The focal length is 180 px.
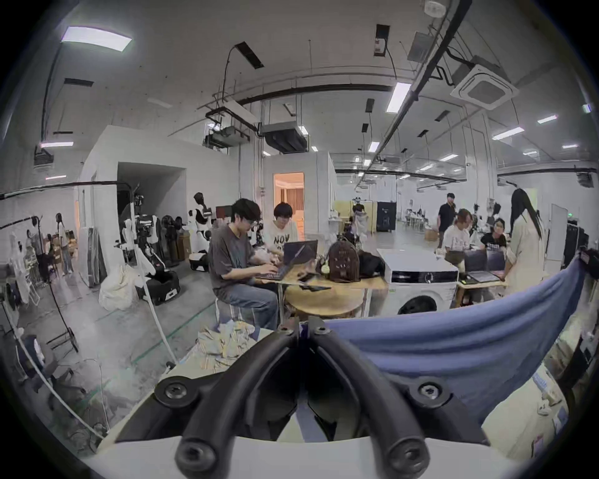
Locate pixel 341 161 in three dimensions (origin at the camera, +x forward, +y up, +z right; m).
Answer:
(6.992, 3.359, 1.765)

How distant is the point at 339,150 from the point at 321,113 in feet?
5.99

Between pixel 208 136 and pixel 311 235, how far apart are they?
464.4 centimetres

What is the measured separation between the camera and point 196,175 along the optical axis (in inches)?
160.31

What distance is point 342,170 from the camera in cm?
700.2

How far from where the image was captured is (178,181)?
12.486ft

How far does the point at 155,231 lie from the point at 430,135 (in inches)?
382.52

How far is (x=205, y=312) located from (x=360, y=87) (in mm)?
4537

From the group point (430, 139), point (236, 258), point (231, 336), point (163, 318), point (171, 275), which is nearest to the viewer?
point (231, 336)

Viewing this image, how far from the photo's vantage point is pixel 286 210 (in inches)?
76.23

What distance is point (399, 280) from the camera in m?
1.09

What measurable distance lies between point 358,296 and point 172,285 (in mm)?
2425

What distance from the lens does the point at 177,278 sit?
2172 mm

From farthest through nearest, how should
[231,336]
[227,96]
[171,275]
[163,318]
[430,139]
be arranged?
1. [430,139]
2. [227,96]
3. [171,275]
4. [163,318]
5. [231,336]

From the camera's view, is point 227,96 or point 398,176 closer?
point 227,96

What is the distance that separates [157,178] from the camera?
3.81m

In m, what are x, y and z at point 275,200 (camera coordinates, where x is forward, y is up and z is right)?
(6.126, 1.398, -0.839)

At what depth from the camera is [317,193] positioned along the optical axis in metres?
5.86

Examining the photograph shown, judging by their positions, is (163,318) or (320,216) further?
(320,216)

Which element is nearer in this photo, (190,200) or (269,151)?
(190,200)

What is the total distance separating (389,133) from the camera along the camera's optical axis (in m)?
4.62

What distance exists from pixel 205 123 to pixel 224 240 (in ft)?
17.56

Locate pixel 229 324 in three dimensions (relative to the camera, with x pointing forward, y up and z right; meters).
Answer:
(0.742, -0.403, -0.335)
